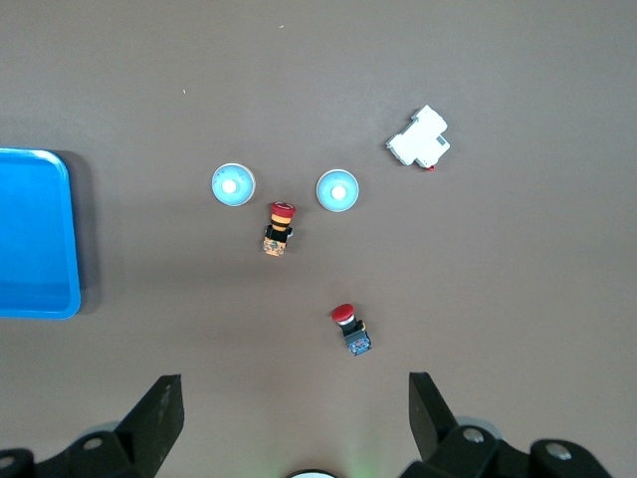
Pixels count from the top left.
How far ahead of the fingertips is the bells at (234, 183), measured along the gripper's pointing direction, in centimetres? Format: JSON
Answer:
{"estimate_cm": 40.0}
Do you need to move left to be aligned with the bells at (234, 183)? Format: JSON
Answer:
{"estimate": true}
